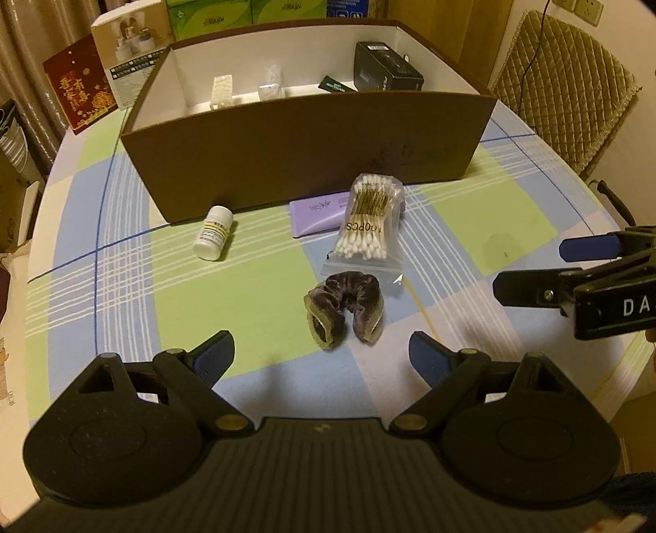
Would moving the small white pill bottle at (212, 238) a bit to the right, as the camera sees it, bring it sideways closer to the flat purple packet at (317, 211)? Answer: yes
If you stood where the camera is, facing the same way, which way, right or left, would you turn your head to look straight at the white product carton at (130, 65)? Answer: left
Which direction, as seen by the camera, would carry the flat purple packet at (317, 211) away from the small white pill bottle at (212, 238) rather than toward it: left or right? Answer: right
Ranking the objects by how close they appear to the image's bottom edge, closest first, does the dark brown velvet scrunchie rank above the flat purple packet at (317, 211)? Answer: yes
